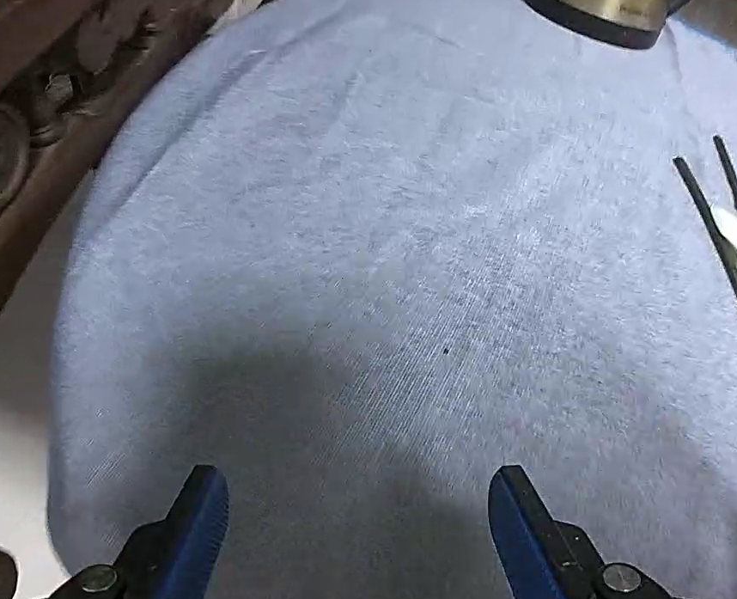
farthest of point [707, 222] and point [413, 528]: Point [707, 222]
d(point [373, 13], point [510, 89]): 16 centimeters
which farther point [373, 13] vs point [124, 488]: Point [373, 13]
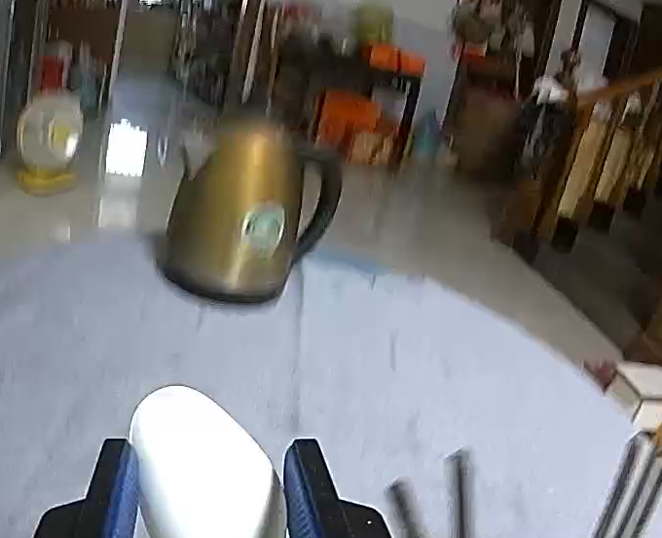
farthest of point [595, 392] and point [637, 202]: Point [637, 202]
d(point [637, 202], point [135, 65]): 399 centimeters
which farther point [30, 59] vs point [135, 65]: Point [135, 65]
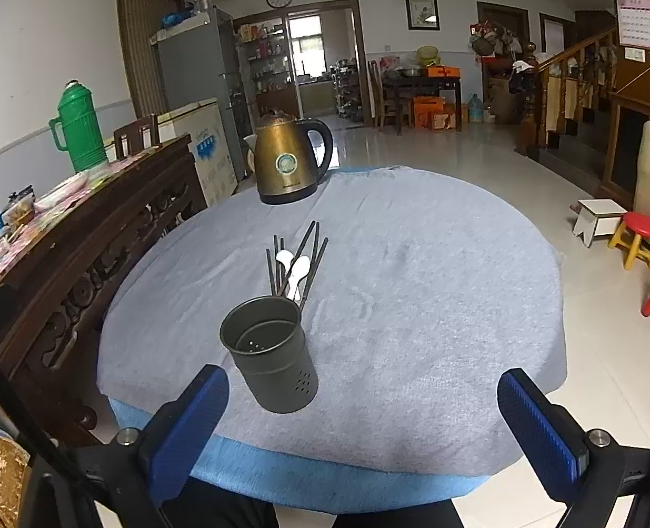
farthest of point [568, 93] and point [372, 492]: Point [568, 93]
d(point [442, 228], point [255, 42]): 467 centimeters
which farther point [292, 265] vs point [255, 42]: Point [255, 42]
